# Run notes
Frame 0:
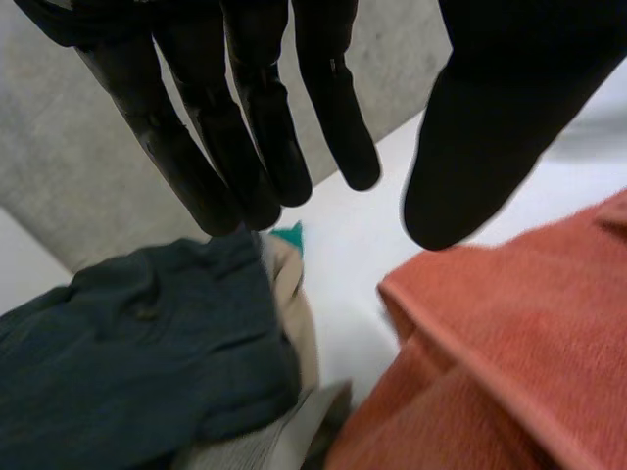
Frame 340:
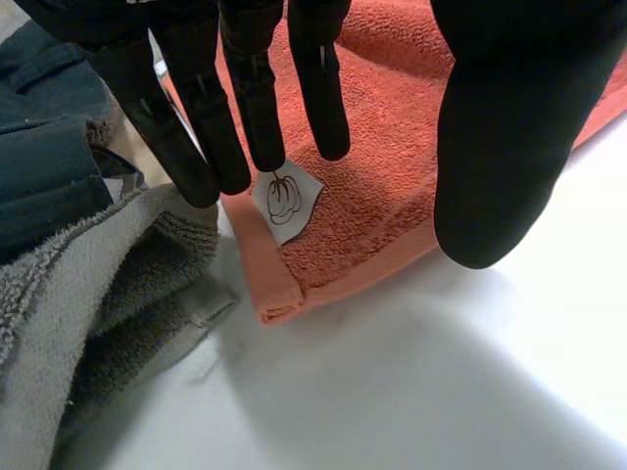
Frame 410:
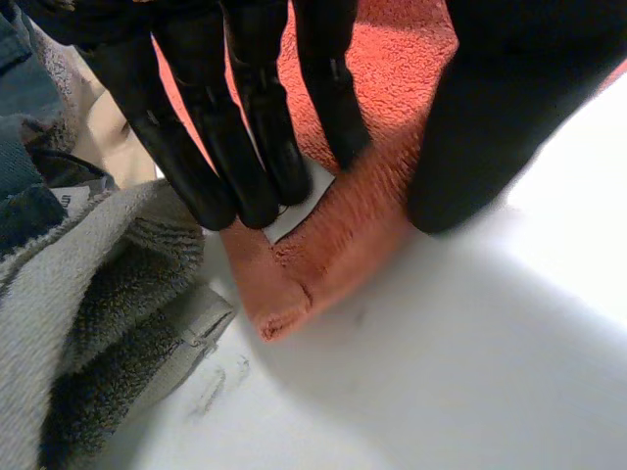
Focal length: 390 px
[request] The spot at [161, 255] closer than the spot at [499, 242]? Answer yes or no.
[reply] No.
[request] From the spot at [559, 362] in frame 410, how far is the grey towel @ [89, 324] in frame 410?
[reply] Around 13.4 cm.
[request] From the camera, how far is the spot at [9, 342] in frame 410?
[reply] Around 8.6 cm.
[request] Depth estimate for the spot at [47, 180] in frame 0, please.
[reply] Around 64.1 cm.
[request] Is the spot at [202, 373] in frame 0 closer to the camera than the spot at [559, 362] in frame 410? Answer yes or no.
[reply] No.
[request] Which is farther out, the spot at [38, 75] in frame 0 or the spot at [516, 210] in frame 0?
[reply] The spot at [38, 75] in frame 0.
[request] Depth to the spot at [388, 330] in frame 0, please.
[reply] Around 31.8 cm.
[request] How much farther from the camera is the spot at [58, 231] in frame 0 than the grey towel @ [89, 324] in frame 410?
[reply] 55.6 cm.
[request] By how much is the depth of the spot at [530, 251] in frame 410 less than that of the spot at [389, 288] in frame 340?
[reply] 3.0 cm.
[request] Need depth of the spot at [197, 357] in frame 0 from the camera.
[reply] Around 25.4 cm.
